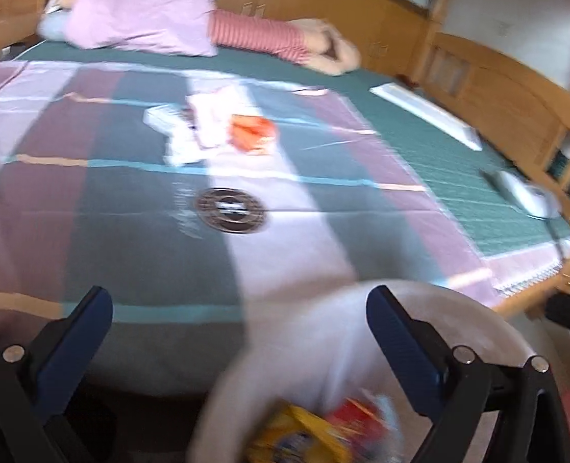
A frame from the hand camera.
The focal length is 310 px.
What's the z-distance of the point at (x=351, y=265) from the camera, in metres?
0.34 m
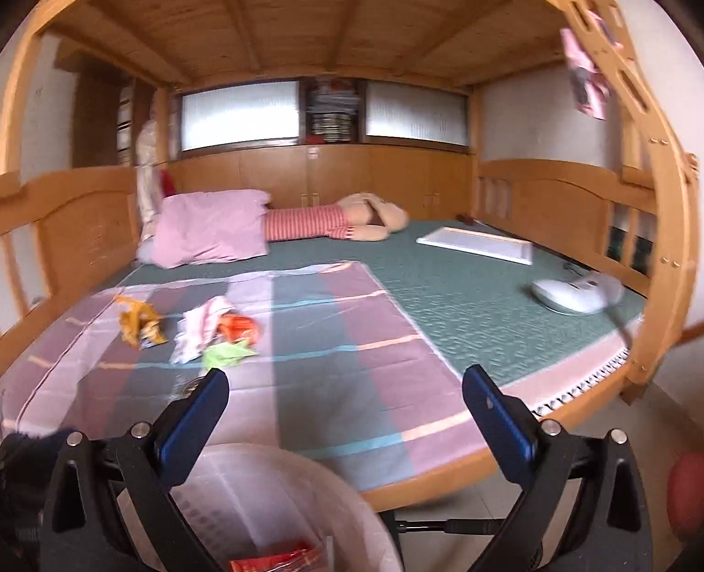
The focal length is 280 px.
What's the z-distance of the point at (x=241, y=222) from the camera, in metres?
1.09 m
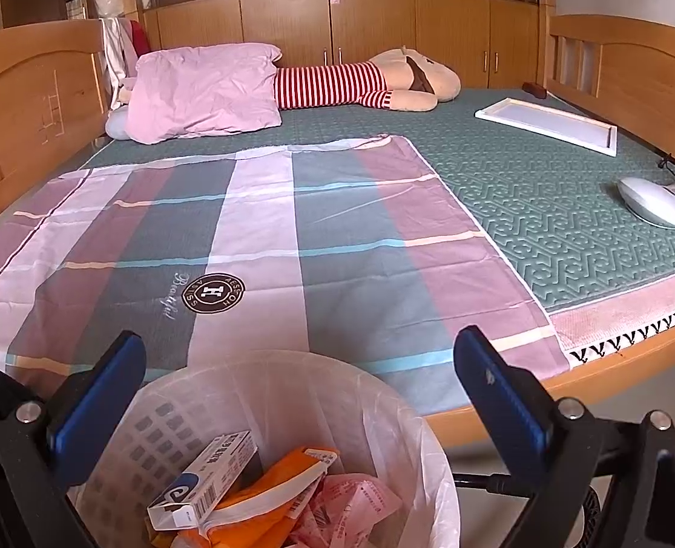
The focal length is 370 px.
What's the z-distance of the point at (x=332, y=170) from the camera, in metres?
0.74 m
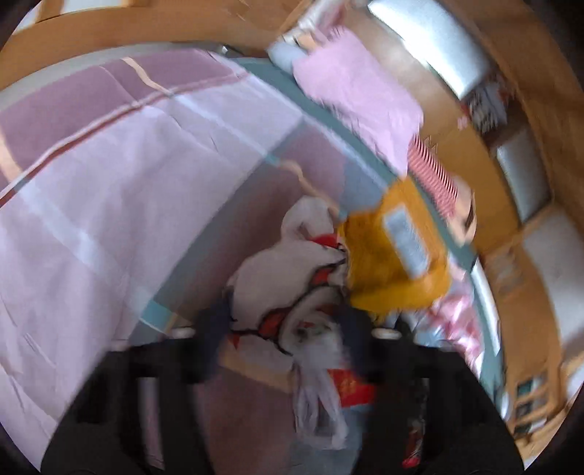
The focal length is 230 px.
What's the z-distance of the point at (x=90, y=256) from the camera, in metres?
0.09 m
